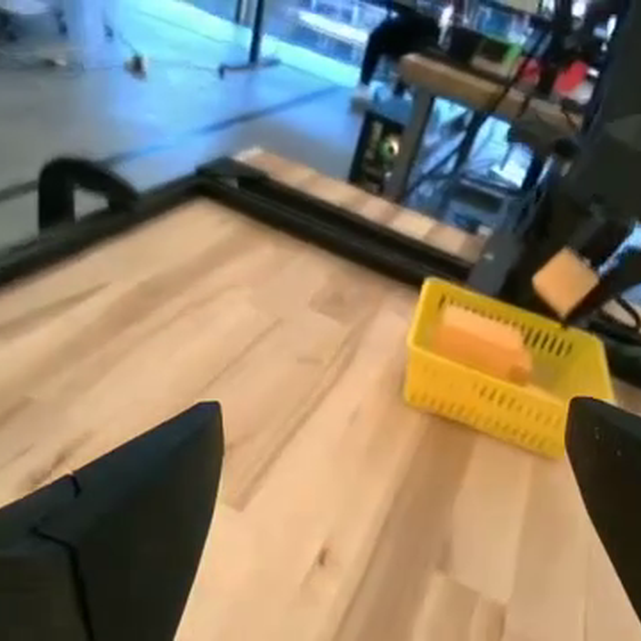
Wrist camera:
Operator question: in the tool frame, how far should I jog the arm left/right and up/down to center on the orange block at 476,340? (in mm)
right 88, down 102
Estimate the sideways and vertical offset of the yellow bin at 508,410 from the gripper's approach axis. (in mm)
right 106, down 139
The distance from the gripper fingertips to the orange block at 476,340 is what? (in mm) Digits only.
333
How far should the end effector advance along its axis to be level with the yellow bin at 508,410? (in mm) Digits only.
266
